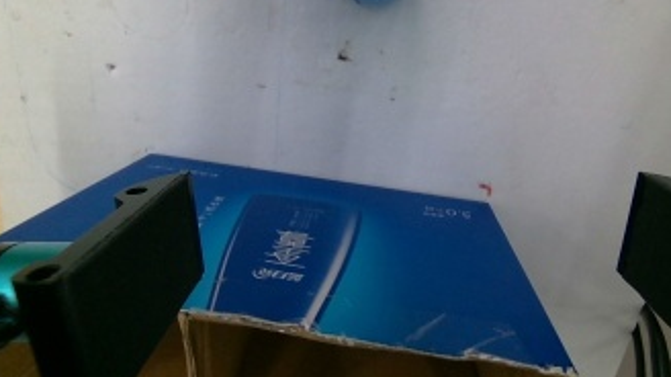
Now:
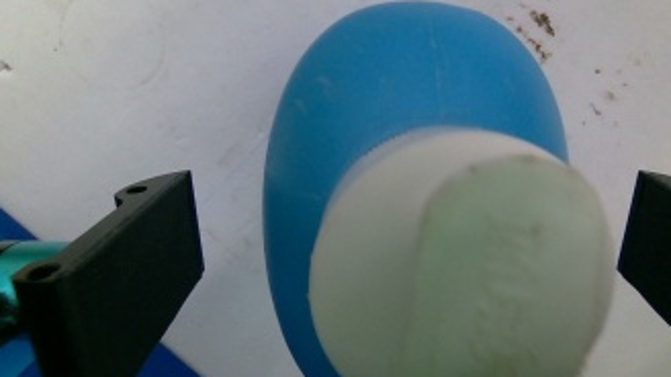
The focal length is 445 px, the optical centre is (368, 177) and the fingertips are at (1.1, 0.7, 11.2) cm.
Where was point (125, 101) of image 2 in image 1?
[187, 32]
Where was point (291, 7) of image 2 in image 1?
out of view
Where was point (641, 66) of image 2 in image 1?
out of view
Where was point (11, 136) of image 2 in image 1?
[146, 107]
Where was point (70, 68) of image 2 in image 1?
[142, 38]
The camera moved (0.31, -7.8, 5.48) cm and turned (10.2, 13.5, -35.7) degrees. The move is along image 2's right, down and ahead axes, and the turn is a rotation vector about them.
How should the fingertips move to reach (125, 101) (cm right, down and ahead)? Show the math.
Same point in image 1: (187, 32)
Lens distortion: small
With the camera's turn undone = (187, 32) rotated by (-10.2, -13.5, 35.7) degrees = (180, -11)
Parallax in y = -11 − 101 = -112 px
Pixels from centre = -11 − 177 = -188 px
Depth = (focal length × move down − pixels from centre × move ahead) ÷ parallax = (445 × (-7.8) − (-188) × 5.48) ÷ (-112) = (-3471 − (-1030.24)) ÷ (-112) = -2440.76 ÷ (-112) = 21.8 cm
Right of the camera = (x − centre x) × depth ÷ focal length = (125 − 368) × 21.8 ÷ 445 = -11.9 cm
Down from the camera = (y − centre y) × depth ÷ focal length = (101 − 177) × 21.8 ÷ 445 = -3.7 cm
From the fingertips = (right, down, depth) − fingertips = (-11.9, -3.7, 21.8) − (1.1, 0.7, 11.2) = (-13.0, -4.4, 10.6) cm
Between the fingers? no
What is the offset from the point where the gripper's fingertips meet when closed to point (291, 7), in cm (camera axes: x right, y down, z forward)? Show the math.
Same point in image 1: out of view, so can't triangulate
Depth by eye ≈ 21.5 cm
Right of the camera = (x − centre x) × depth ÷ focal length = (291 − 368) × 21.5 ÷ 445 = -3.7 cm
Down from the camera = (y − centre y) × depth ÷ focal length = (7 − 177) × 21.5 ÷ 445 = -8.2 cm
From the fingertips = (right, down, depth) − fingertips = (-3.7, -8.2, 21.5) − (1.1, 0.7, 11.2) = (-4.8, -8.9, 10.3) cm
Between the fingers? no
